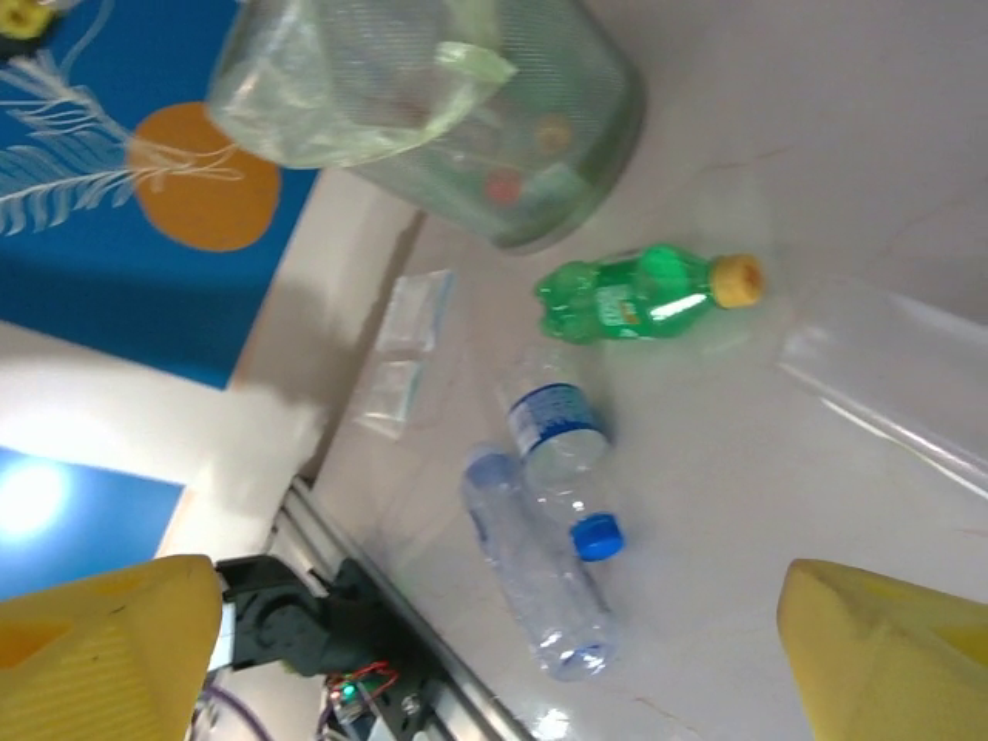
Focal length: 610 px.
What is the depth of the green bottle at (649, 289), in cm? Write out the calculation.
Physical size ≈ 5.4 cm
Endpoints: (643, 251), (658, 336)
Apparent size = √((658 − 643)² + (336 − 251)²) = 86 px
Distance = focal length × physical size / apparent size = 610 × 5.4 / 86 = 38.3 cm
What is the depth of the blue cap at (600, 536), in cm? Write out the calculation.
Physical size ≈ 2.8 cm
Endpoints: (576, 546), (619, 529)
Apparent size = √((619 − 576)² + (546 − 529)²) = 46 px
Distance = focal length × physical size / apparent size = 610 × 2.8 / 46 = 37.1 cm
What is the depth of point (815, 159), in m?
0.38
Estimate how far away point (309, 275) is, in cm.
76.3
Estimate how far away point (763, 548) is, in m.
0.32
